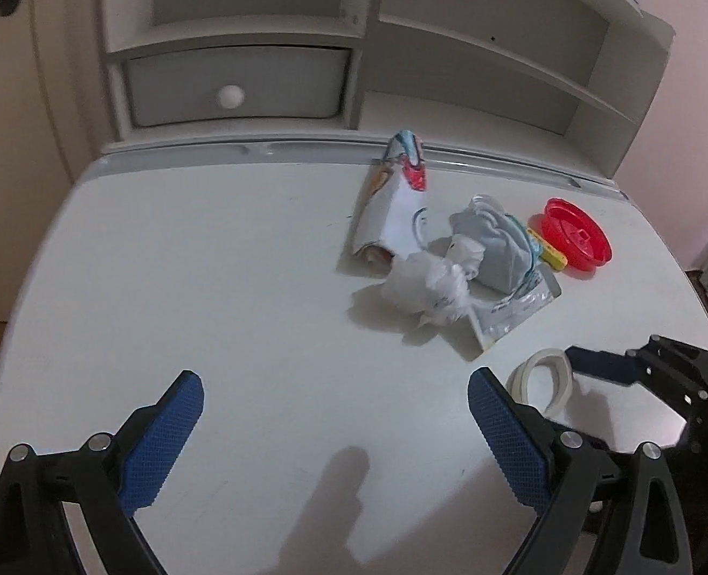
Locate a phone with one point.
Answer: No phone in this image
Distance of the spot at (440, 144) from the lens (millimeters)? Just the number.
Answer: 327
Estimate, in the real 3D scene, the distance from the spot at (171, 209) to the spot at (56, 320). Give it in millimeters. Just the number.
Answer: 111
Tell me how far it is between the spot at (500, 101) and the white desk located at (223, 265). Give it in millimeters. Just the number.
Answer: 503
